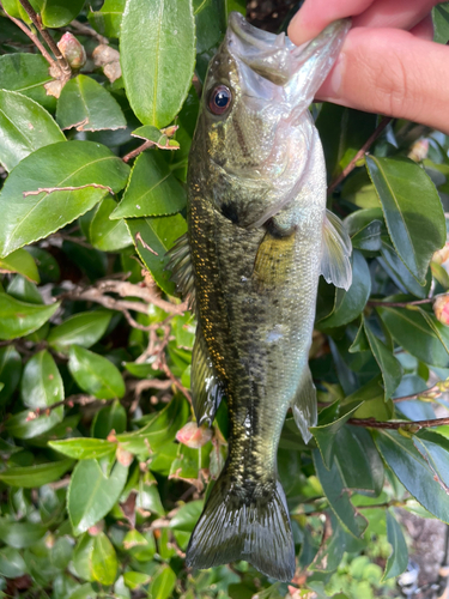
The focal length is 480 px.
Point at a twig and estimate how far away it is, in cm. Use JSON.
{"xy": [67, 189], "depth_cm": 15.3}
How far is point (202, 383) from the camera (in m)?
0.19
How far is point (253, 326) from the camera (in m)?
0.17
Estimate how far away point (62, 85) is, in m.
0.17
